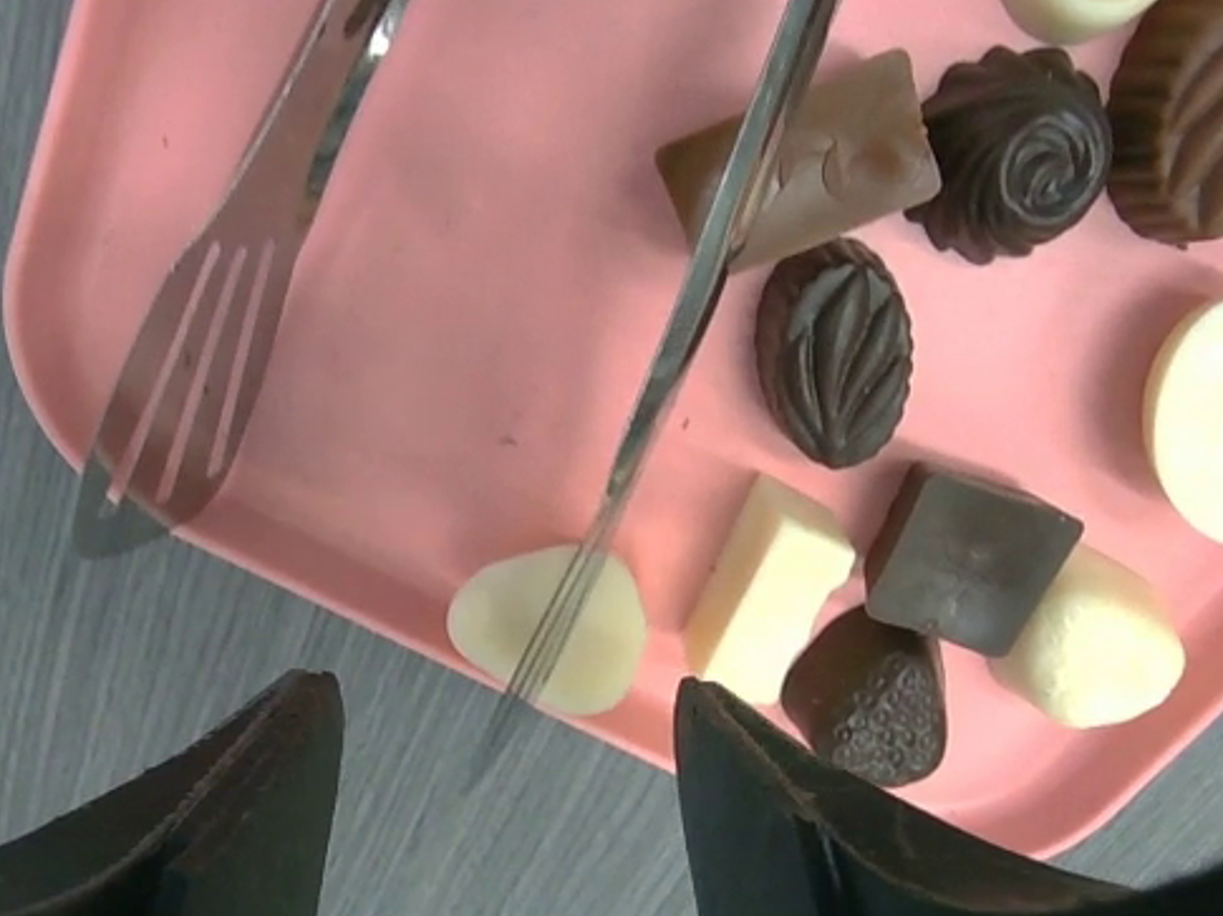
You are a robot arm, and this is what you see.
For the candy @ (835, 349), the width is 0.9 inches.
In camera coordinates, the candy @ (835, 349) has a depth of 5.9 inches.
